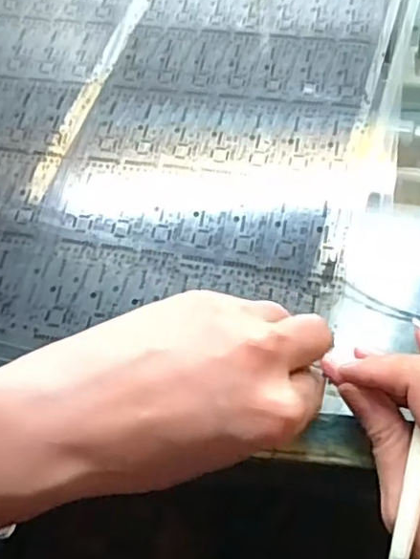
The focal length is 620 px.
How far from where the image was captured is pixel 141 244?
0.33 meters

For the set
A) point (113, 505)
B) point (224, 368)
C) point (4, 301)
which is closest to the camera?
point (224, 368)

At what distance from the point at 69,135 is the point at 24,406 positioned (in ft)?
0.67

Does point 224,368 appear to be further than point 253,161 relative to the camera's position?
No

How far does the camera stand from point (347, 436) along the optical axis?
0.30m

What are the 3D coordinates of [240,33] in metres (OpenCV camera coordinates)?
(0.020, -0.158, 0.387)

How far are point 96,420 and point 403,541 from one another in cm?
12.7

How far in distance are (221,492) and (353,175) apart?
0.31 metres

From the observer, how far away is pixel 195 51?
0.38 meters

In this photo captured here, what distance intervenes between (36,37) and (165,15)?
0.282 feet

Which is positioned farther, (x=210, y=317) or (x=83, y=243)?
(x=83, y=243)

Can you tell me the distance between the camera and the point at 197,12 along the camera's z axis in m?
0.40

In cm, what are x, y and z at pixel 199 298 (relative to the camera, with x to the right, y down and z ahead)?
(-0.4, 0.7, 24.0)

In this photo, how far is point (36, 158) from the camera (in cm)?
36.3

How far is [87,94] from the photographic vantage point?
0.38 meters

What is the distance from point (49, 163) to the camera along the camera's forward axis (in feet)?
1.18

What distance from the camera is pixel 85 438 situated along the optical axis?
0.686ft

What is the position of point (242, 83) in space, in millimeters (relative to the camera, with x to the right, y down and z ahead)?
(20, -119, 368)

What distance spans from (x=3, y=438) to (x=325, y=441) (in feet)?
0.50

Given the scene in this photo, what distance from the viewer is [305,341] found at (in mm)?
240

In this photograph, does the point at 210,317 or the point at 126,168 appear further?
the point at 126,168

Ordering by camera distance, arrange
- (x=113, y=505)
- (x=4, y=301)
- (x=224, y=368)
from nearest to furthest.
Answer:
(x=224, y=368) → (x=4, y=301) → (x=113, y=505)
